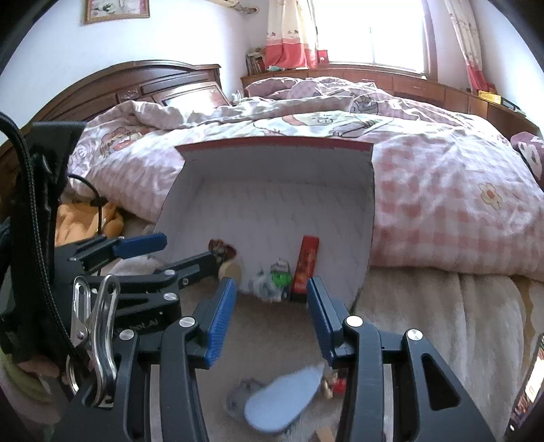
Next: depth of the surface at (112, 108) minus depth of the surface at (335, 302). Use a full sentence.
From the viewpoint, the surface at (112, 108) is farther than the surface at (335, 302) by approximately 49.6 centimeters.
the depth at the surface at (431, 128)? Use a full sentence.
The range from the camera to the surface at (431, 128) is 29.4 centimeters.
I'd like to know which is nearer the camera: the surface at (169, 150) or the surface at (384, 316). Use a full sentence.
Depth-wise, of the surface at (169, 150) and the surface at (384, 316), the nearer is the surface at (384, 316).
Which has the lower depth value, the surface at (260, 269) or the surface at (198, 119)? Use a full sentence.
Of the surface at (260, 269) and the surface at (198, 119), the shallower in depth is the surface at (260, 269).
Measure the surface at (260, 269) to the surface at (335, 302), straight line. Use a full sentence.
The segment joining the surface at (260, 269) and the surface at (335, 302) has a length of 16.6 centimeters.
